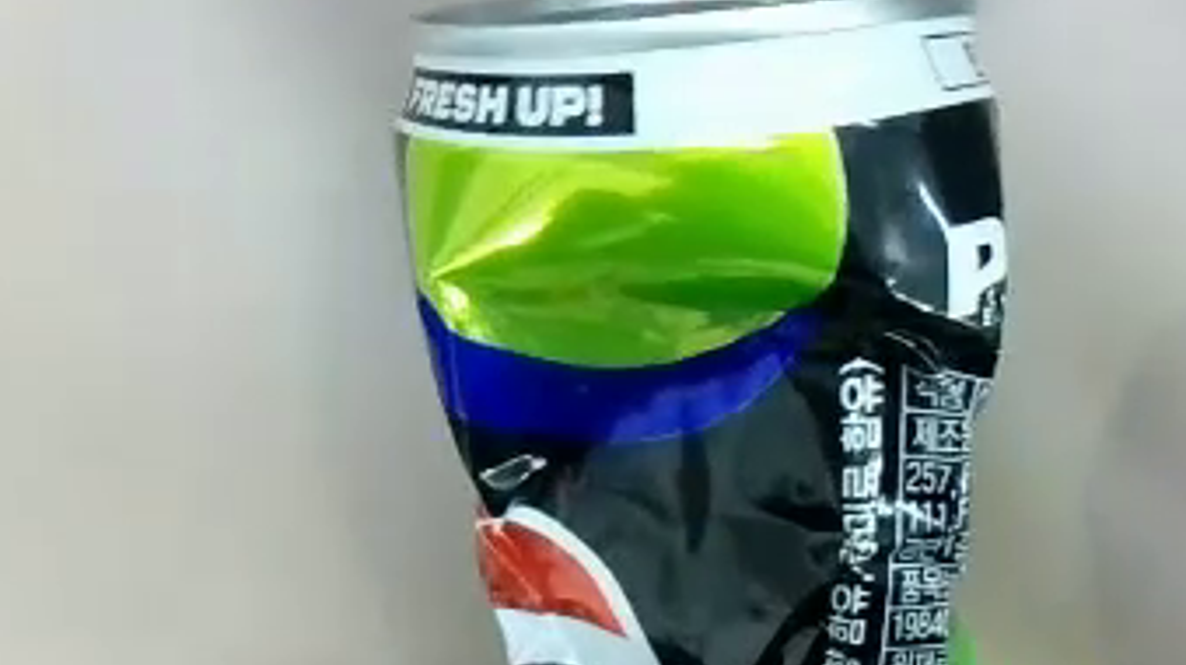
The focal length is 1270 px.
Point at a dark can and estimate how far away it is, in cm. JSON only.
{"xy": [711, 568], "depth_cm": 10.0}
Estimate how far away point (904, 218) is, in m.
0.09
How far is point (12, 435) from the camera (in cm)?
16.4
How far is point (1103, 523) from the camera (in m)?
0.16
